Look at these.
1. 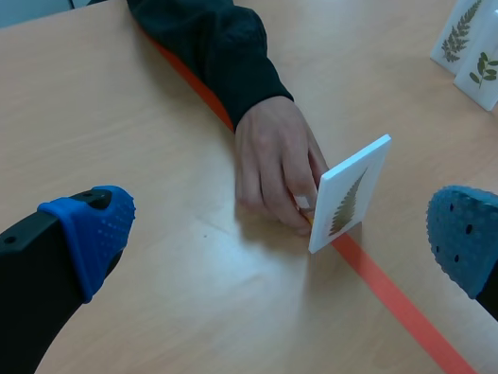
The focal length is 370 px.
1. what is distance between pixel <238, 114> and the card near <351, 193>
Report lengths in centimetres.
14.5
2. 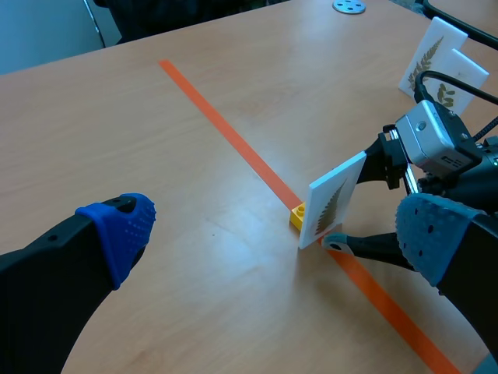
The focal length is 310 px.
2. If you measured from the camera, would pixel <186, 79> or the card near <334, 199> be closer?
card near <334, 199>
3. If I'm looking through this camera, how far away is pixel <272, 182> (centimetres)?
37.3
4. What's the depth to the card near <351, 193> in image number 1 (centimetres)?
28.3
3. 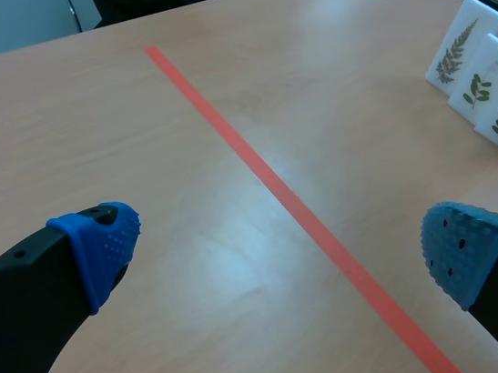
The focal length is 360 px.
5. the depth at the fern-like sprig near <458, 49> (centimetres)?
45.8
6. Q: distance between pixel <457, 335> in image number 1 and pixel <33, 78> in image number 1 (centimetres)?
51.6
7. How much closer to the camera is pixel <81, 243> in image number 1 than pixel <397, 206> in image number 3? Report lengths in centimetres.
27.3
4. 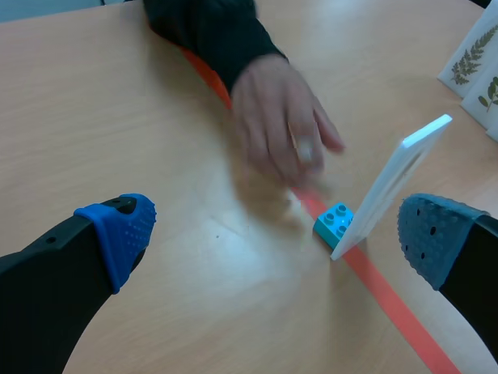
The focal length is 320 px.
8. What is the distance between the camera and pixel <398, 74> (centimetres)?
43.9
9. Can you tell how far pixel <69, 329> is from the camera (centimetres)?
7.7
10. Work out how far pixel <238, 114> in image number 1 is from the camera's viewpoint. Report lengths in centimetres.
36.9
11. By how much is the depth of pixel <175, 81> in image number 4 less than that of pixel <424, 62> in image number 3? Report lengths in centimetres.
12.1
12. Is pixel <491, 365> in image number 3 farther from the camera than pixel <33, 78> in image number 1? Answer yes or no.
No.
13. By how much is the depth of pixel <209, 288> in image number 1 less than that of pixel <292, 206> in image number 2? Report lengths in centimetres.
5.1
